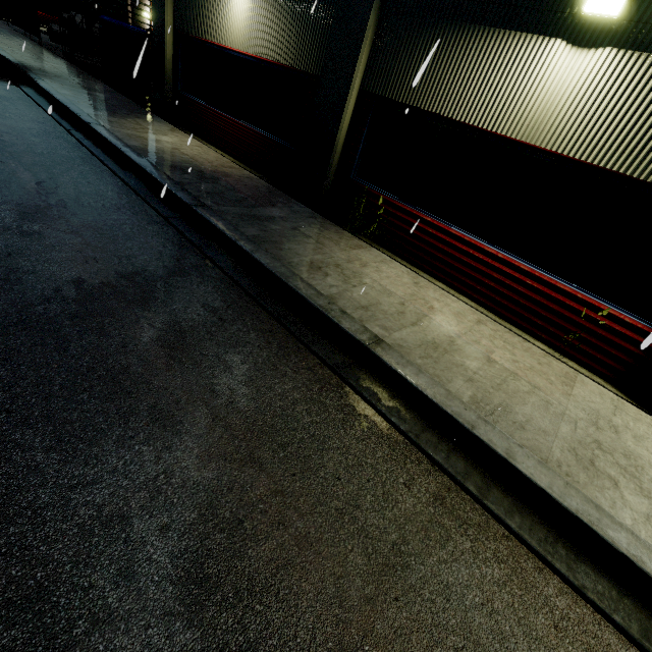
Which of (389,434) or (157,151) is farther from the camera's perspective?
(157,151)

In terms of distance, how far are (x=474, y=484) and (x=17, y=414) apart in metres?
3.66

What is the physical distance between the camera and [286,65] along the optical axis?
25.3 feet

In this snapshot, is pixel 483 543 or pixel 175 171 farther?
pixel 175 171

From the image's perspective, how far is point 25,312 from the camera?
3.09 meters

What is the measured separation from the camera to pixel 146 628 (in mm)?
1676

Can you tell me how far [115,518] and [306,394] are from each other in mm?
1749

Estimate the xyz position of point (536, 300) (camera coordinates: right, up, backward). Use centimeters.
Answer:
(353, 44, -547)

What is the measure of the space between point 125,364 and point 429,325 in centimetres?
372

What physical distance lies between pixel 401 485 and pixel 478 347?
8.34 feet

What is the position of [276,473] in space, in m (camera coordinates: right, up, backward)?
(-0.38, -1.14, -2.54)

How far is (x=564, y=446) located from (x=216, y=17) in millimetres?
12378

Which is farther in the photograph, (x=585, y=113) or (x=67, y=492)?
(x=585, y=113)

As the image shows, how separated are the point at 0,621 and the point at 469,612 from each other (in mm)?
2614

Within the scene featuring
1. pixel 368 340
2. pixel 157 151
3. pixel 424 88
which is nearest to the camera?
pixel 368 340

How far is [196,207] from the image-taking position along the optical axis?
18.4 feet

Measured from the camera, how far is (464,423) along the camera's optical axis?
3191 millimetres

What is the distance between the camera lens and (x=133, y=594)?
176 centimetres

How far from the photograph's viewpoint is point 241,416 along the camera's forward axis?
9.38ft

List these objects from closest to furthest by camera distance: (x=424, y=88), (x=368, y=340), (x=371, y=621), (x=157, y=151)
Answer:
(x=371, y=621)
(x=368, y=340)
(x=424, y=88)
(x=157, y=151)

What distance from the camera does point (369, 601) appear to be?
6.70 ft

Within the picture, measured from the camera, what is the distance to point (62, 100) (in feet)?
29.3

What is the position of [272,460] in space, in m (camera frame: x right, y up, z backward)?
(-0.43, -1.08, -2.61)
